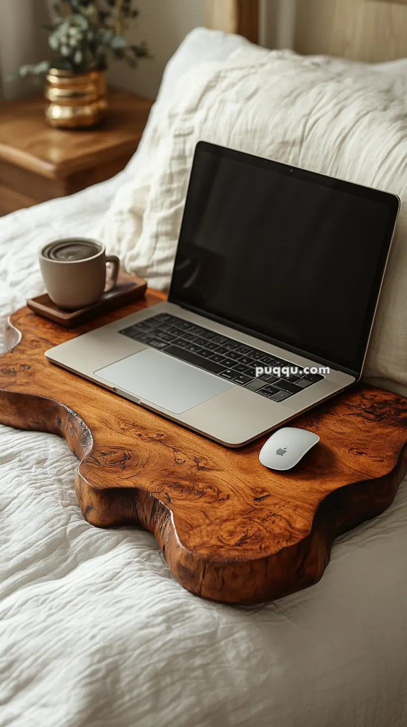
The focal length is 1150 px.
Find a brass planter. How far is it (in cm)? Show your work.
Position in the image: (76, 99)
Edges: (46, 107), (105, 94)
Span in pixels = √((105 − 46)² + (107 − 94)²) = 60 px
Actual span ≈ 12.7 cm
Distance = focal length × actual span ÷ span in pixels = 1150 × 12.7 ÷ 60 = 243.4 cm
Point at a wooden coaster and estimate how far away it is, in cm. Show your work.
Position in the image: (102, 306)
Edges: (38, 315), (146, 288)
Span in pixels = √((146 − 38)² + (315 − 288)²) = 111 px
Actual span ≈ 16.5 cm
Distance = focal length × actual span ÷ span in pixels = 1150 × 16.5 ÷ 111 = 170.9 cm
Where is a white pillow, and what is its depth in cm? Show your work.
Position in the image: (180, 65)
Edges: (126, 170), (218, 30)
Span in pixels = √((218 − 126)² + (170 − 30)²) = 168 px
Actual span ≈ 29.6 cm
Distance = focal length × actual span ÷ span in pixels = 1150 × 29.6 ÷ 168 = 202.6 cm
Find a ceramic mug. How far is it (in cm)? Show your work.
Position in the image: (76, 271)
Edges: (40, 267), (117, 275)
Span in pixels = √((117 − 40)² + (275 − 267)²) = 77 px
Actual span ≈ 11.3 cm
Distance = focal length × actual span ÷ span in pixels = 1150 × 11.3 ÷ 77 = 168.8 cm
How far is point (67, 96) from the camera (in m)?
2.409
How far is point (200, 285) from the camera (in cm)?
169.4
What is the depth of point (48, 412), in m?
1.522
